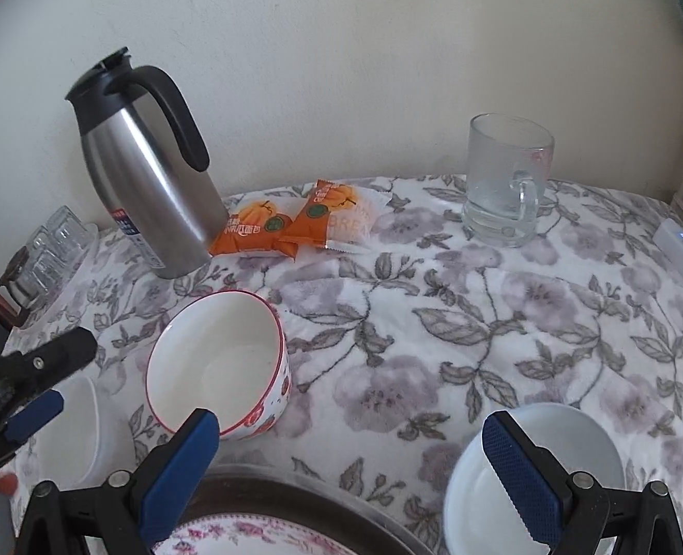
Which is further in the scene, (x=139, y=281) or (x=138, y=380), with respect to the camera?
(x=139, y=281)

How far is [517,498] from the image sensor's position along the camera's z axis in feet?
0.215

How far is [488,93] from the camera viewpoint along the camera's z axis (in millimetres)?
325

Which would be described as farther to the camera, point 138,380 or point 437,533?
point 138,380

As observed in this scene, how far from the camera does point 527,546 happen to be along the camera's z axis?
121mm

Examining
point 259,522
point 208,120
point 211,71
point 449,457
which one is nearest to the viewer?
point 259,522

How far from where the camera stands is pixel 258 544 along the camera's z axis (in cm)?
12.9

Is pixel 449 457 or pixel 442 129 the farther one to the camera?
pixel 442 129

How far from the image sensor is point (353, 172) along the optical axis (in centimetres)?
44.1

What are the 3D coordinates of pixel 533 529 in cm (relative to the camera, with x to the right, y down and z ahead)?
(5.2, 6.5, 5.3)

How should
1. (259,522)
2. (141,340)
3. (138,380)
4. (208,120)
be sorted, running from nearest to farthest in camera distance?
(259,522)
(138,380)
(141,340)
(208,120)

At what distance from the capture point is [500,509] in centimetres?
14.3

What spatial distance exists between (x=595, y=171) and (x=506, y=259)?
291 mm

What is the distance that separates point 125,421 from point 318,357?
0.662 feet

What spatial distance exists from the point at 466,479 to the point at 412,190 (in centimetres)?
31.9

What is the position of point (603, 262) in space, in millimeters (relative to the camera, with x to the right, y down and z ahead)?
(276, -27, 253)

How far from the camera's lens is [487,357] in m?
0.217

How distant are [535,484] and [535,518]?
0.033 ft

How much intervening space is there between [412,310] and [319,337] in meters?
0.080

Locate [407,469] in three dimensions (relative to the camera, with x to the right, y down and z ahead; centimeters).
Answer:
(4.4, 12.6, 17.9)

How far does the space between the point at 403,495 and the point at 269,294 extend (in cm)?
20.1

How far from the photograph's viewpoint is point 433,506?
0.518 ft

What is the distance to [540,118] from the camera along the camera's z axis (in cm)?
32.9
